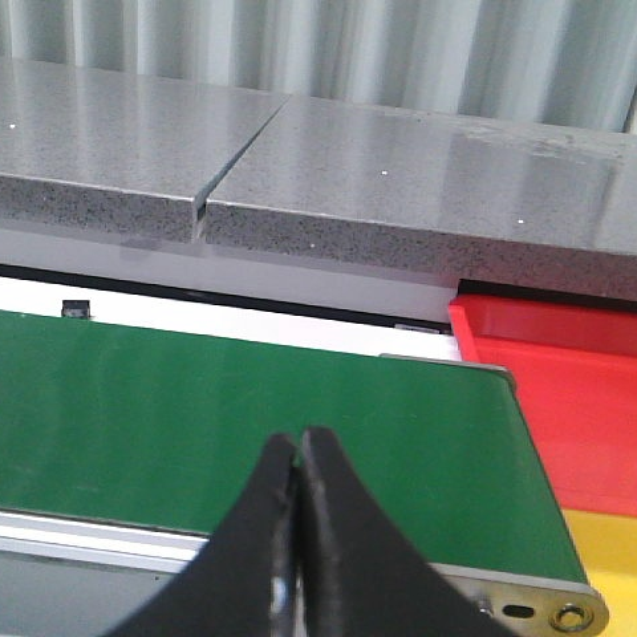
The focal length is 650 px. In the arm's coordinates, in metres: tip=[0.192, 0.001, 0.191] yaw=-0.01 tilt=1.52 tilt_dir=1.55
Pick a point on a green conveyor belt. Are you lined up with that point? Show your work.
Green conveyor belt: pixel (63, 417)
Going straight down, the gripper lands: below the image
Offset right in the image ≈ -0.106 m
Offset up in the image ≈ 0.162 m
Image right, in the arm's axes = (cos(yaw), sin(yaw)) = (cos(-0.01), sin(-0.01)) = (1.000, -0.010)
Image up, in the arm's axes = (-sin(yaw), cos(yaw)) = (0.010, 1.000)
Move = offset right * image right + offset up * image up = -0.106 * (1.000, -0.010) + 0.162 * (0.010, 1.000) = (-0.104, 0.163) m
Target = tip + move = (0.192, 0.001) + (-0.104, 0.163) = (0.088, 0.164) m
Distance to move = sqrt((-0.104)^2 + 0.163^2) = 0.193 m
Lined up (within 0.02 m)? 0.193 >= 0.02, so no
